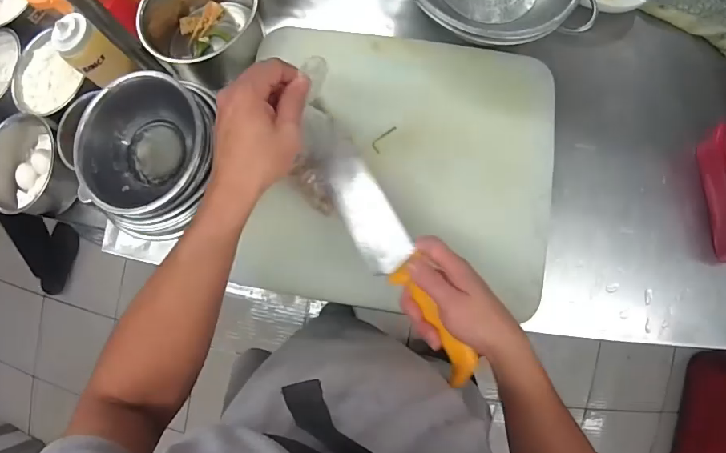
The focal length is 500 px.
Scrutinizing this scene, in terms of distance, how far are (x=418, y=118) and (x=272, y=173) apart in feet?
0.91

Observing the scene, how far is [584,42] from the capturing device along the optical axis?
0.65 metres

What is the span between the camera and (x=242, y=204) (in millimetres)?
366

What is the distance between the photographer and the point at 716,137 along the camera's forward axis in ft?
1.77

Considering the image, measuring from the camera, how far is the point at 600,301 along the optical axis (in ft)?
1.92

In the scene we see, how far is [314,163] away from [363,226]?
0.277 ft

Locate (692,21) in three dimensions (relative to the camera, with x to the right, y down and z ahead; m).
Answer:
(0.543, -0.315, 0.616)

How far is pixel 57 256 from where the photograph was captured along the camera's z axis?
1.37 metres

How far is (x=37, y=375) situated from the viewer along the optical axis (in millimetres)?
1435

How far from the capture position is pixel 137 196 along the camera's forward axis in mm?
519

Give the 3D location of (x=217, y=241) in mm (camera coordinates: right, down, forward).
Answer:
(-109, 12, 362)

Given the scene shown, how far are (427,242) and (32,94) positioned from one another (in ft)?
2.08

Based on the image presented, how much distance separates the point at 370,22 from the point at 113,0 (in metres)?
0.42

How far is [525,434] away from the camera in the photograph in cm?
41.7

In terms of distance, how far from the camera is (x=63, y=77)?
628 mm

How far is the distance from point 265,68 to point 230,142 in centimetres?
7.0

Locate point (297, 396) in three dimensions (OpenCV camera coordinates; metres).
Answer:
(-0.039, 0.106, 0.292)

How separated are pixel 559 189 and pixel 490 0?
0.27 m
